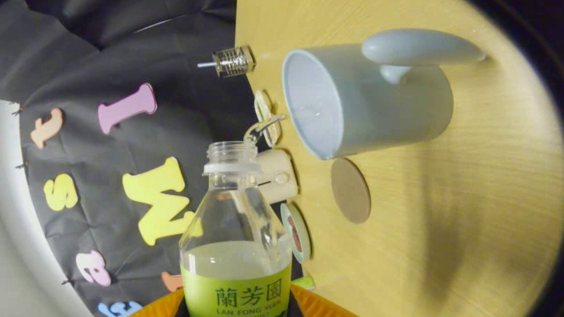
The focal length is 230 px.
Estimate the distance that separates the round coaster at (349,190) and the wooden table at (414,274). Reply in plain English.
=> Straight-line distance, the round coaster at (349,190) to the wooden table at (414,274): 17.0 centimeters.
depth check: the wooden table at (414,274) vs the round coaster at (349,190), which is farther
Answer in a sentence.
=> For the wooden table at (414,274) versus the round coaster at (349,190), the deeper object is the round coaster.
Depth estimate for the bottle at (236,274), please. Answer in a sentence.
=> The distance from the camera to the bottle at (236,274) is 8.4 centimeters.
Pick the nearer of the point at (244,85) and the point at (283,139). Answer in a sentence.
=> Measured from the camera, the closer of the point at (244,85) and the point at (283,139) is the point at (283,139).
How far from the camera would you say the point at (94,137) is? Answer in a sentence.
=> From the lens, the point at (94,137) is about 71.2 centimeters away.
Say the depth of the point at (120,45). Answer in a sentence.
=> The picture puts the point at (120,45) at a depth of 68.5 centimeters.
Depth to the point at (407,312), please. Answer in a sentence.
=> The distance between the lens and the point at (407,312) is 18.0 centimeters.
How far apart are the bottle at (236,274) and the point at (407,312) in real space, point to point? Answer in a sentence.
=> The actual distance between the bottle at (236,274) and the point at (407,312) is close to 25.9 centimeters.
